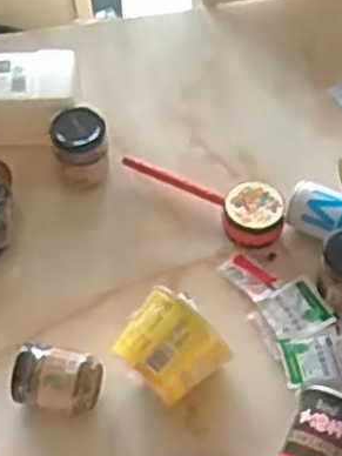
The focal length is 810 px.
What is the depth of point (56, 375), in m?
0.74
